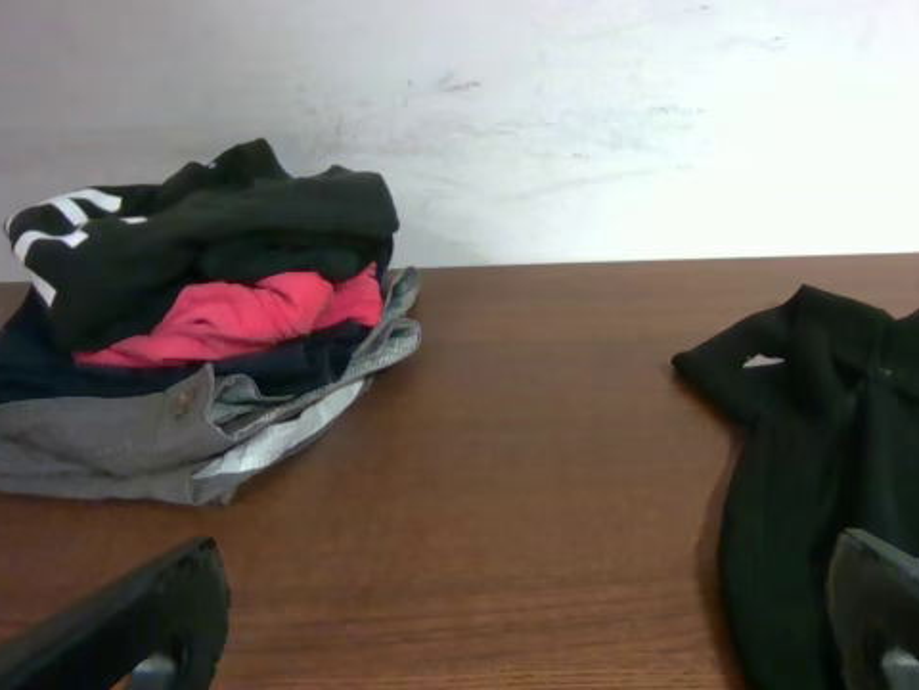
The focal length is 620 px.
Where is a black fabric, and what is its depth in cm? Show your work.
Pixel: (238, 223)
Edge pixels: (36, 285), (386, 186)
Size in pixels = √((386 − 36)² + (285 − 186)²) = 364 px
Real size ≈ 21.6 cm
Depth = focal length × real size / size in pixels = 620 × 21.6 / 364 = 36.8 cm
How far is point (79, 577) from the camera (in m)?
0.302
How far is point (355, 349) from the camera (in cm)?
41.1
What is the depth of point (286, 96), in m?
0.542
